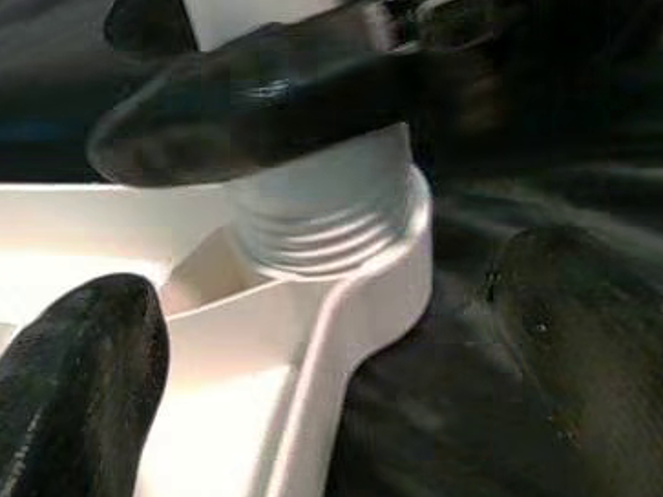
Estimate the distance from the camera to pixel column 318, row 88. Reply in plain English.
From the look of it, pixel column 318, row 88 is 5.2 inches from the camera.
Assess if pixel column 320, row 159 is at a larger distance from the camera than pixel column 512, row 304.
Yes
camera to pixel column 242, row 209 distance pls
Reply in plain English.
The camera sees pixel column 242, row 209 at a depth of 7.1 inches.
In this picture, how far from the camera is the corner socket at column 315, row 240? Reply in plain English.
Measured from the camera, the corner socket at column 315, row 240 is 6.9 inches away.
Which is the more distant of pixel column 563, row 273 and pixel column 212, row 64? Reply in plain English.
Of pixel column 563, row 273 and pixel column 212, row 64, the more distant from the viewpoint is pixel column 212, row 64.
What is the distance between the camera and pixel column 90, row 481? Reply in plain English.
From the viewpoint of this photo, pixel column 90, row 481 is 2.8 inches away.
